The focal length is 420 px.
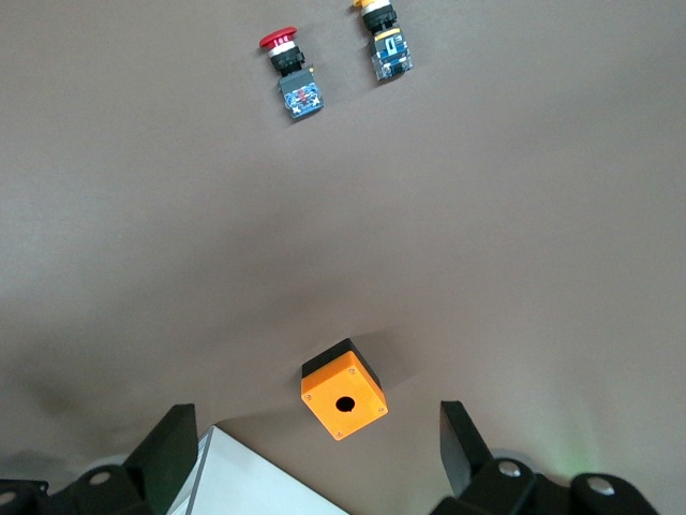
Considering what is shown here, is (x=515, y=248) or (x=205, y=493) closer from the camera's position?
(x=205, y=493)

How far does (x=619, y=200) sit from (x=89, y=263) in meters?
0.61

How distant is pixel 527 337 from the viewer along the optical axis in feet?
1.76

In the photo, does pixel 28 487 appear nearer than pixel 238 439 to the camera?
Yes

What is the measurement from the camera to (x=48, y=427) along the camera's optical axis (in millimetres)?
514

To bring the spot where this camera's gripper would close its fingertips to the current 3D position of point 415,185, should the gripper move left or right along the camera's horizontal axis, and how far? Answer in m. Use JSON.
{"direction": "right", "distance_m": 0.088}

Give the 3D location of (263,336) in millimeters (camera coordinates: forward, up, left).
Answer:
(503, -93, 100)

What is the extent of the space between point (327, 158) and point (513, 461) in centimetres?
37.9

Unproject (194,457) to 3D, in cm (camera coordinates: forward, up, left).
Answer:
(15.2, -7.3, 5.6)

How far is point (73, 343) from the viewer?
1.586 ft

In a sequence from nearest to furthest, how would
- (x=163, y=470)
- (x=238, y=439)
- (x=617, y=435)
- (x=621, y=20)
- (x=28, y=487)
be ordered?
1. (x=28, y=487)
2. (x=163, y=470)
3. (x=621, y=20)
4. (x=238, y=439)
5. (x=617, y=435)

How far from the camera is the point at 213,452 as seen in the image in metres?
0.49

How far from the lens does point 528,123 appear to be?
0.45 meters

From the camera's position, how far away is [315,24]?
0.40m

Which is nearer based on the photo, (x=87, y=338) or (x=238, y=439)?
(x=87, y=338)

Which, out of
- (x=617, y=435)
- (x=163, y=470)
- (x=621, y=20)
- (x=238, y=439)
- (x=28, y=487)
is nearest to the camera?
(x=28, y=487)

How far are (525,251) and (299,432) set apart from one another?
37.2 centimetres

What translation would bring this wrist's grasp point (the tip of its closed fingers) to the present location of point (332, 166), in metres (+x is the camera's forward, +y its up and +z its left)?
(0.283, 0.159, 0.003)

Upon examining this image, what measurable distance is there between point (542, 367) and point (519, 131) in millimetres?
312

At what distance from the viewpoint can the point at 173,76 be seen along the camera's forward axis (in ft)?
1.33

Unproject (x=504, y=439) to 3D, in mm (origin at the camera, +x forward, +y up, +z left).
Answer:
(588, -257, -227)

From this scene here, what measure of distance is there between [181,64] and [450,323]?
0.41m

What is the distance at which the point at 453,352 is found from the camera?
53.4 cm

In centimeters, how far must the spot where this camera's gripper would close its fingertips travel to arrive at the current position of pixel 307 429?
42.4

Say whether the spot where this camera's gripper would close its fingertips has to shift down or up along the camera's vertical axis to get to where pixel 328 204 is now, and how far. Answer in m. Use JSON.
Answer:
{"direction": "up", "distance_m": 0.120}

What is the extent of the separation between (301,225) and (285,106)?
0.414 ft

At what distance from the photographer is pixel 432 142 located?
44.8 centimetres
